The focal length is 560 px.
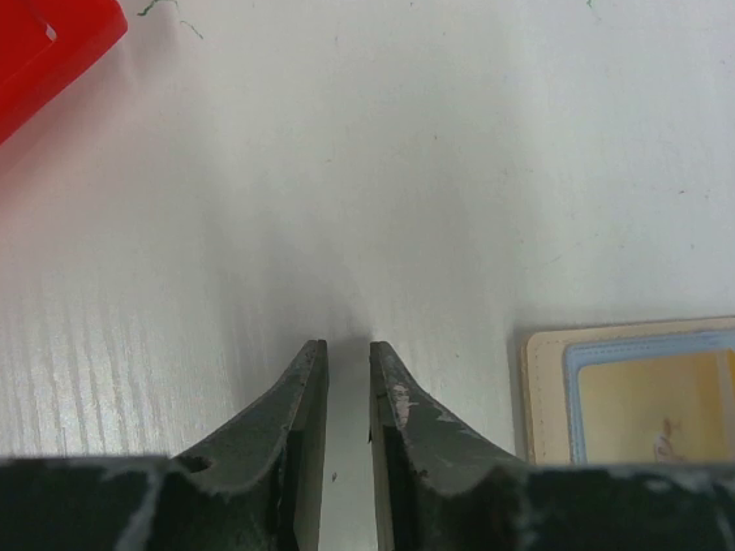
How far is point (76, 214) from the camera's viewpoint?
14.3 cm

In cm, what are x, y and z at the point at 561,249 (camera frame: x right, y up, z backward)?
(5.7, 0.8, -16.7)

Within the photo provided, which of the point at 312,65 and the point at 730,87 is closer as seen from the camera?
the point at 312,65

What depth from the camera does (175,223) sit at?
147mm

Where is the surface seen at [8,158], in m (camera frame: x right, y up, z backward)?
(-0.092, 0.030, -0.141)

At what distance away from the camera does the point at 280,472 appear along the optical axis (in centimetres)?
6.8

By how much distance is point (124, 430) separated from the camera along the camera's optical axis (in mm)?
140

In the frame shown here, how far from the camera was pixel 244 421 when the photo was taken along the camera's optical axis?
9.1 cm

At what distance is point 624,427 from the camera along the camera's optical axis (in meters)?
0.161

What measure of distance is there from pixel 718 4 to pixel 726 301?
0.097 meters

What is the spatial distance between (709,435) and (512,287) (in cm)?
7.3

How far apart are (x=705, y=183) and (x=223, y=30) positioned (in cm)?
15.2

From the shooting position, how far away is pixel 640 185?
0.569 ft

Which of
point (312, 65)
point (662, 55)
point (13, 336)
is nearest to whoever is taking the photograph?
point (13, 336)

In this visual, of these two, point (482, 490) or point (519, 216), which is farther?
point (519, 216)

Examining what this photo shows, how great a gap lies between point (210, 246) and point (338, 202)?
1.44 inches

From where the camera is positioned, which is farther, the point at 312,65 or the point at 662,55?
the point at 662,55

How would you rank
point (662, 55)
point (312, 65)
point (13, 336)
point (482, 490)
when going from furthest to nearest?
1. point (662, 55)
2. point (312, 65)
3. point (13, 336)
4. point (482, 490)

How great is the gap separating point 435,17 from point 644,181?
0.264 ft

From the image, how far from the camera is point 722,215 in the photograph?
0.178 meters

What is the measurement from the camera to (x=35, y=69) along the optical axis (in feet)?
0.376

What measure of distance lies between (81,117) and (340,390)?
9.9cm

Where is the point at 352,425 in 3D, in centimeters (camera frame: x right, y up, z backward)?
(-0.4, -4.0, -15.1)
